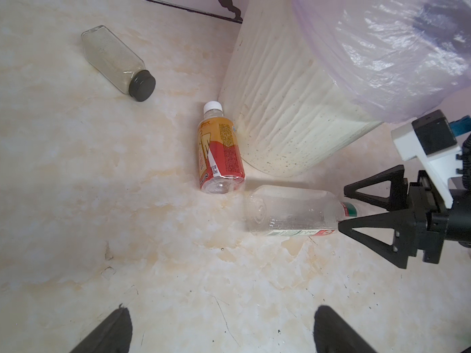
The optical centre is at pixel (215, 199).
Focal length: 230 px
Please report the offset of the black lid from the fingertips as a signed x, y, z triple in cm along the camera axes x right, y up, z backward.
(-11.0, 20.4, -23.2)

Give me the signed offset of the bottle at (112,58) from the camera along each of the axes x right, y up, z backward, in cm.
(-15.2, 18.3, -32.2)

